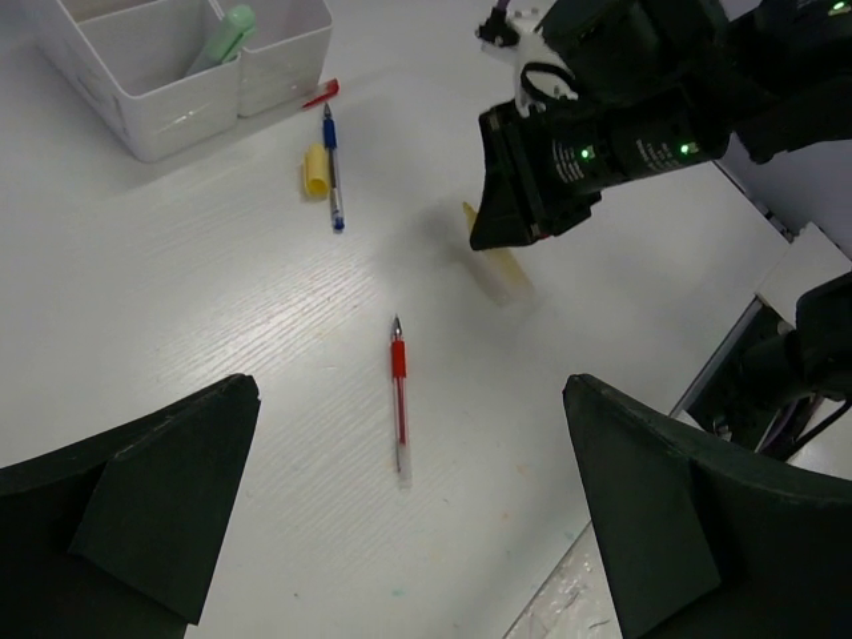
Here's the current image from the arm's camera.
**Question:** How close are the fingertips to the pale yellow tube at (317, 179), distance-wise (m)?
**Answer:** approx. 0.330 metres

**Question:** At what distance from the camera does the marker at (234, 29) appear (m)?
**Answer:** approx. 0.354 metres

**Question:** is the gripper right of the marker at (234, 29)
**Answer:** yes

